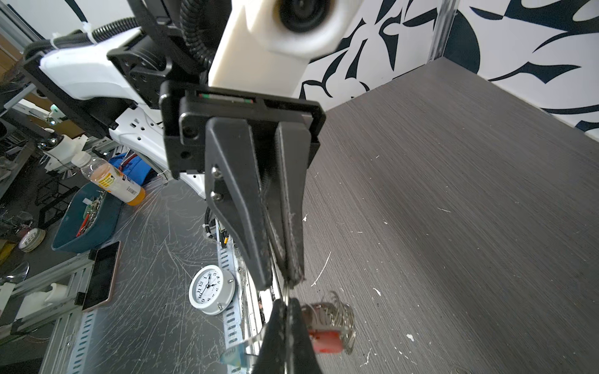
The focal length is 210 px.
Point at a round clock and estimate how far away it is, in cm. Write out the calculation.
Location: (213, 283)
Opposite edges: (192, 281), (232, 298)
Apparent size = √((232 − 192)² + (298 − 281)²) = 43 px
Physical size ≈ 9.4 cm
Depth = focal length × physical size / apparent size = 210 × 9.4 / 43 = 45.9 cm
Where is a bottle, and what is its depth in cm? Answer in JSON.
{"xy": [104, 175], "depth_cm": 60.3}
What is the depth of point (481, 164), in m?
0.464
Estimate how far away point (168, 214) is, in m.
0.636
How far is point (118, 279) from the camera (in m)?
0.557
